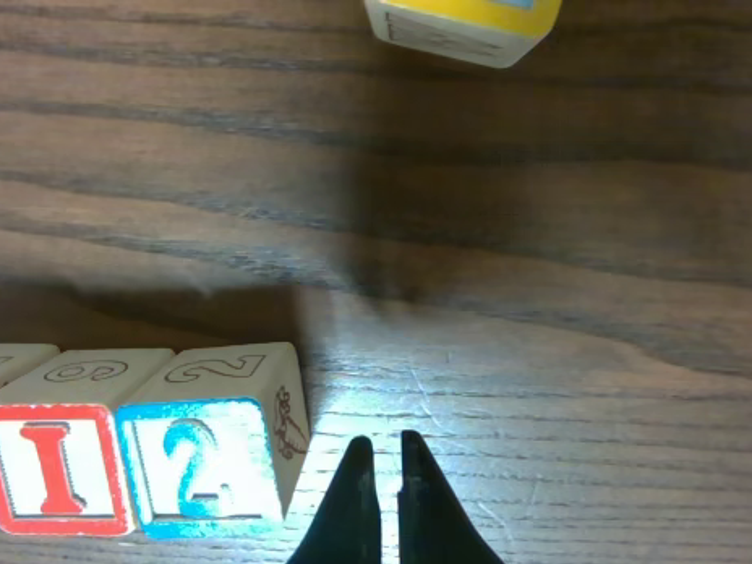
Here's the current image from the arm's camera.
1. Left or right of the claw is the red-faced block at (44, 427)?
left
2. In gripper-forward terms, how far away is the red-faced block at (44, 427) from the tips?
about 0.9 cm
